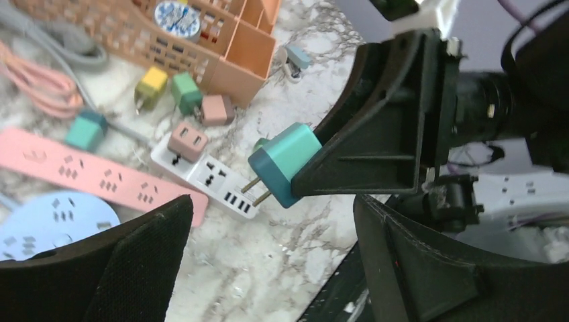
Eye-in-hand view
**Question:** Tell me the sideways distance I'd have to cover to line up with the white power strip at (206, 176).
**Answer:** Left 9.9 cm.

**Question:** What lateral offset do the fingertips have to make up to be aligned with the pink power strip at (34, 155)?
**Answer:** Left 26.4 cm.

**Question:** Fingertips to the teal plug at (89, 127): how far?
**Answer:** About 29.3 cm.

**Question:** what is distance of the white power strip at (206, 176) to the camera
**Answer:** About 38.6 cm.

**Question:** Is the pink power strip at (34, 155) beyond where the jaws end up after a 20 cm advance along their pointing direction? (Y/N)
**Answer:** N.

